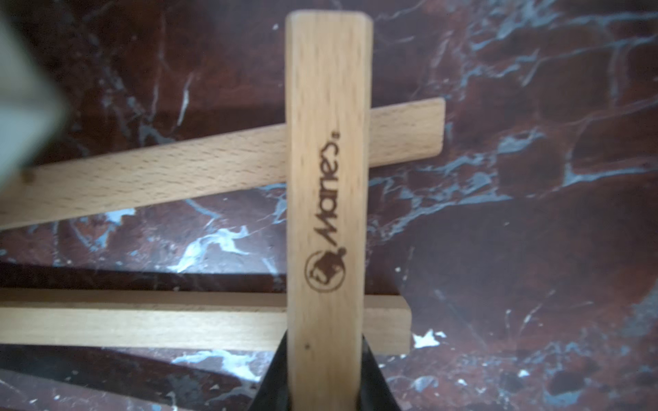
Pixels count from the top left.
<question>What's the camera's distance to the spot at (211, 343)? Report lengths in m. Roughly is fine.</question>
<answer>0.10 m</answer>
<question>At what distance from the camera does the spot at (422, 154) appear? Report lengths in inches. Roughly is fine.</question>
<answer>4 in</answer>
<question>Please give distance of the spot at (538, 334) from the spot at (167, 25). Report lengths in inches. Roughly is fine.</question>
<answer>8 in</answer>
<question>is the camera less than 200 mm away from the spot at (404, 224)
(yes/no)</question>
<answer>yes</answer>
